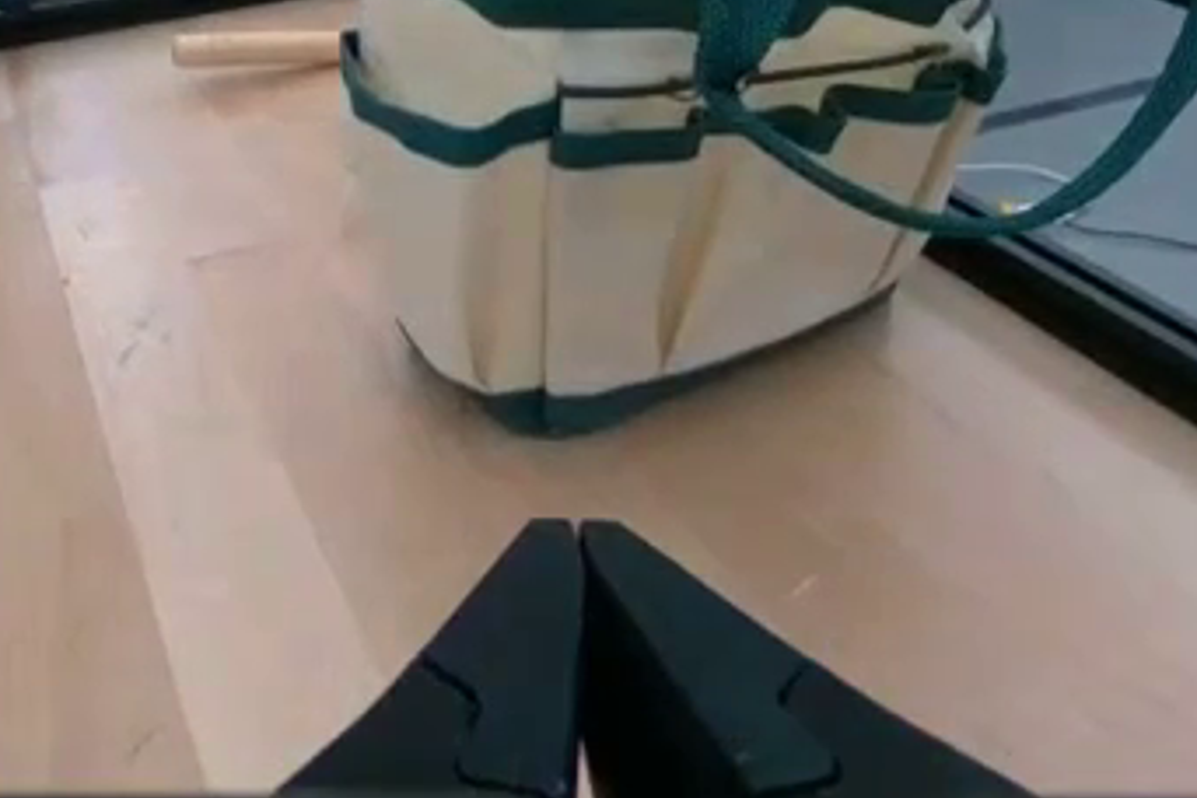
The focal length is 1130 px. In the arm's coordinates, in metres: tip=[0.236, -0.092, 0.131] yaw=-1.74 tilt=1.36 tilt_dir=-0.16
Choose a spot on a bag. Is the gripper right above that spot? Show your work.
Bag: pixel (673, 50)
Where the gripper would land: below the image
Error right in the image: about 0.039 m
Error up in the image: about 0.175 m
Image right, in the arm's axes = (cos(yaw), sin(yaw)) = (cos(-1.74), sin(-1.74)) = (-0.168, -0.986)
Image up, in the arm's axes = (-sin(yaw), cos(yaw)) = (0.986, -0.168)
Move = error right * image right + error up * image up = 0.039 * (-0.168, -0.986) + 0.175 * (0.986, -0.168) = (0.166, -0.068) m
Target = tip + move = (0.236, -0.092) + (0.166, -0.068) = (0.402, -0.160) m
Length of the move = sqrt(0.166^2 + (-0.068)^2) = 0.179 m
Lined up (within 0.02 m)? 0.179 >= 0.02, so no
